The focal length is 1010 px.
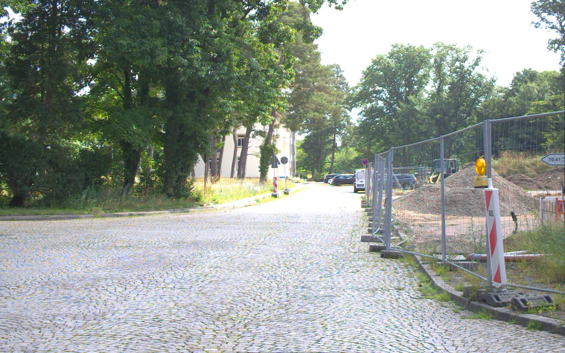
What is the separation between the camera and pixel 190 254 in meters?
18.9

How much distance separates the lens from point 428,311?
1154 centimetres

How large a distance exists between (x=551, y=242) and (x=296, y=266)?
4.19 meters

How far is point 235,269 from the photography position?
647 inches

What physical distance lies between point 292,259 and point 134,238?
260 inches

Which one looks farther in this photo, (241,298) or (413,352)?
(241,298)

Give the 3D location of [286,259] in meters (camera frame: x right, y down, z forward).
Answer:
(0.10, 1.57, 18.37)

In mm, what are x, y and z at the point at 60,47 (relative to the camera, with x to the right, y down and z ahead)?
(-9993, -5668, 45696)

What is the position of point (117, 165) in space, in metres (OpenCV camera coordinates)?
(-7.43, -0.36, 45.98)

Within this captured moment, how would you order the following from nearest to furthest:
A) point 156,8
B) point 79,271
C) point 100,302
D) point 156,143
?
1. point 100,302
2. point 79,271
3. point 156,8
4. point 156,143

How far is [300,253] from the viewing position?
20.0 metres

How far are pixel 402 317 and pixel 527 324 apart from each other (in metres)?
1.50

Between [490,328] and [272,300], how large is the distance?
10.2 feet

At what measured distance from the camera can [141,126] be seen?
43.2 m

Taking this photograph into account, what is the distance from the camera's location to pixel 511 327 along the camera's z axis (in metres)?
10.1

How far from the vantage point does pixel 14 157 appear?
141 ft

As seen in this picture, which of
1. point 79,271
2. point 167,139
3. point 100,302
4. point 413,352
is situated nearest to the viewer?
point 413,352

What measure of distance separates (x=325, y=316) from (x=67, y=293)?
4011mm

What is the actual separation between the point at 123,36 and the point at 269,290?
28.1 meters

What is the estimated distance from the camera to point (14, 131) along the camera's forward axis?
4230 centimetres

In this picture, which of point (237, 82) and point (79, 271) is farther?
point (237, 82)

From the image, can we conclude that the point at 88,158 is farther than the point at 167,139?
No

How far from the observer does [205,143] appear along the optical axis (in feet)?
154
